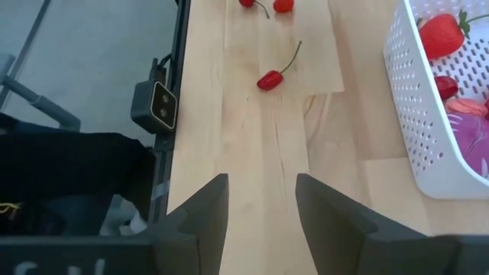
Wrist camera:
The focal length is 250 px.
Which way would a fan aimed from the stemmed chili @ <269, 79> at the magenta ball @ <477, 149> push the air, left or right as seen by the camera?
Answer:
Right
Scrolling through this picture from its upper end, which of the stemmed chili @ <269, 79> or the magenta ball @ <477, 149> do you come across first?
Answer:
The stemmed chili
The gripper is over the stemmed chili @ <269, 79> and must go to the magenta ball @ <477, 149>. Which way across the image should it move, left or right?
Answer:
Right
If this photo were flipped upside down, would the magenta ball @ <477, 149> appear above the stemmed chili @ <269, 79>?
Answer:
Yes
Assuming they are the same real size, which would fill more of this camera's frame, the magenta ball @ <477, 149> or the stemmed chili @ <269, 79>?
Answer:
The magenta ball
